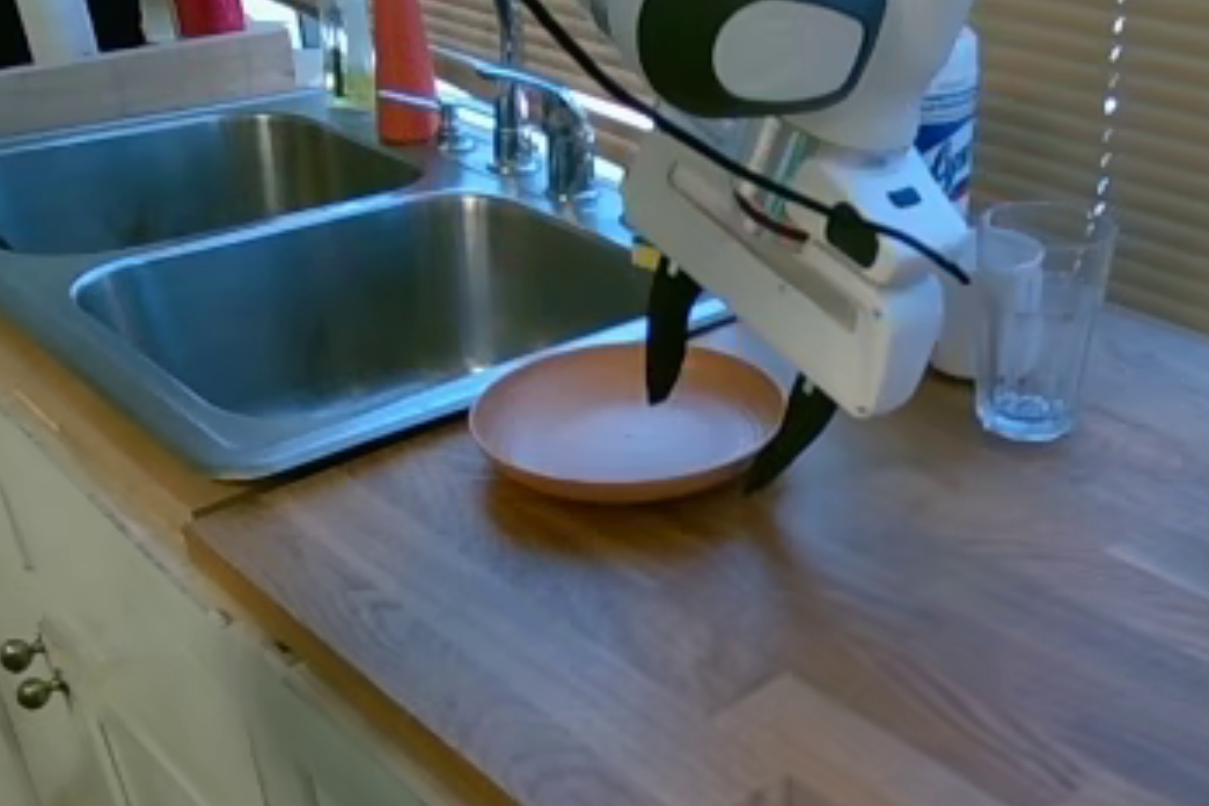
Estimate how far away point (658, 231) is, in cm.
73.9
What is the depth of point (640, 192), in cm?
73.9
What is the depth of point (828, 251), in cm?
65.0
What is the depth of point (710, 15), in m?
0.525
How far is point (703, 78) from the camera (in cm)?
54.3
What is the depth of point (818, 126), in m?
0.618
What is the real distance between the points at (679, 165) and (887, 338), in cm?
16.0
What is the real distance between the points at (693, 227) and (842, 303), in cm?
10.3
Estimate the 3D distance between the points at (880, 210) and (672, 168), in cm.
14.2
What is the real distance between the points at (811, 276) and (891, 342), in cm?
6.1
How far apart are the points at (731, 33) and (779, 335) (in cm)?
19.4
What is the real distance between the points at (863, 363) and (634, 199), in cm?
17.2
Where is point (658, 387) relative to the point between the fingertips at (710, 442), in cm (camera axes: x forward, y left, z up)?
-0.1, 3.0, 3.2
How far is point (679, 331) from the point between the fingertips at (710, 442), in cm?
6.7
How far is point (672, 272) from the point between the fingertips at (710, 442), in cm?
10.1
